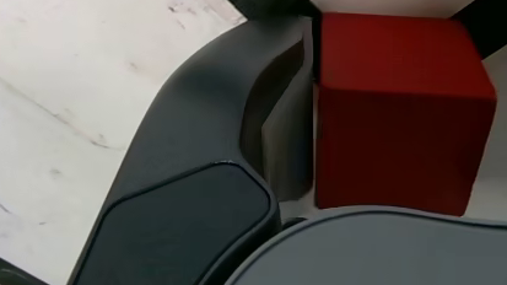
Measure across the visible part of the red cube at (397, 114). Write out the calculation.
True size ≈ 4.0 cm
Opposite edges: (317, 110), (492, 119)
Size in the image = √((492 − 317)² + (119 − 110)²) = 175 px
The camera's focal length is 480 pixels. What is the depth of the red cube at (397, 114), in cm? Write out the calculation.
Distance from the camera = focal length × true size / size in the image = 480 × 4.0 / 175 = 11.0 cm
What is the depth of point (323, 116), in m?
0.111
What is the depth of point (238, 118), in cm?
8.4
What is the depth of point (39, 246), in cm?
21.0
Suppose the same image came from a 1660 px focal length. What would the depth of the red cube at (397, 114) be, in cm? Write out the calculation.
Distance from the camera = focal length × true size / size in the image = 1660 × 4.0 / 175 = 37.9 cm
